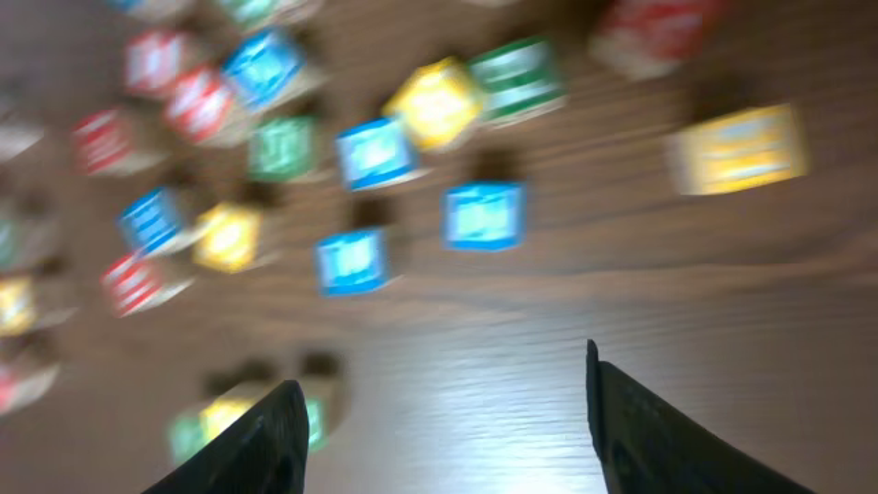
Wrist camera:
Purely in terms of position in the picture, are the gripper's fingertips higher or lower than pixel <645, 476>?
In the picture, the gripper's fingertips appear higher than pixel <645, 476>.
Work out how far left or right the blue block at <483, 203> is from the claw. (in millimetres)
Roughly 22 mm to the right.
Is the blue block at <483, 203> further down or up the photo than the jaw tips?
The blue block at <483, 203> is further up in the photo.
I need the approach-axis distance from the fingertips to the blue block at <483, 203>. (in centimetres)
The blue block at <483, 203>: 12.9 cm.
